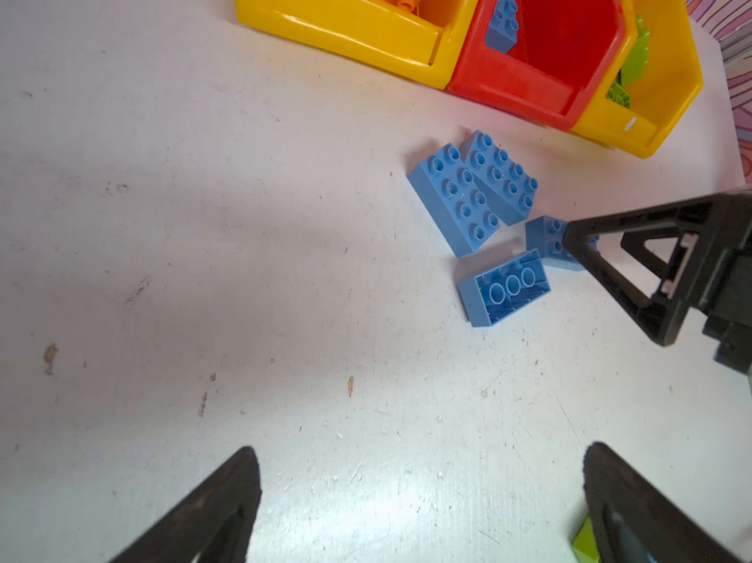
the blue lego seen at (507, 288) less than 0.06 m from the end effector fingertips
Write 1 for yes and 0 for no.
0
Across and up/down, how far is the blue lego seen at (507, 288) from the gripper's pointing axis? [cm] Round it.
right 6 cm / down 2 cm
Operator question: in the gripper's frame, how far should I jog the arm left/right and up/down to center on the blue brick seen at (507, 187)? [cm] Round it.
right 6 cm / up 4 cm
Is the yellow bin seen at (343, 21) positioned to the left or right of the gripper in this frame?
left
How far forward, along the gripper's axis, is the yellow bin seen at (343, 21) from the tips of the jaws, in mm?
148 mm
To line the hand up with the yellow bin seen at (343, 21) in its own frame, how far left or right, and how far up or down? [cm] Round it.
left 4 cm / up 12 cm
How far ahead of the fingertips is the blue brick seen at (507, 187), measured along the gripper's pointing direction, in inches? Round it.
7 in
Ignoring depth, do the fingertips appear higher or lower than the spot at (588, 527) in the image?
higher
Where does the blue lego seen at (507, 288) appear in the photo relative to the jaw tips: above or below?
above
